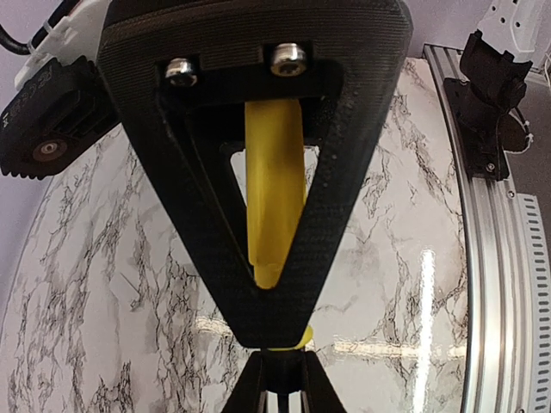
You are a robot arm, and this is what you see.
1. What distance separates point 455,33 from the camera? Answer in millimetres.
About 423 mm.
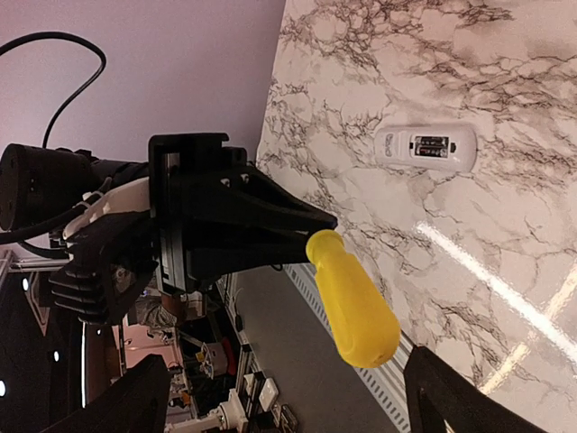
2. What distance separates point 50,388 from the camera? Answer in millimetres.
About 3378 mm.
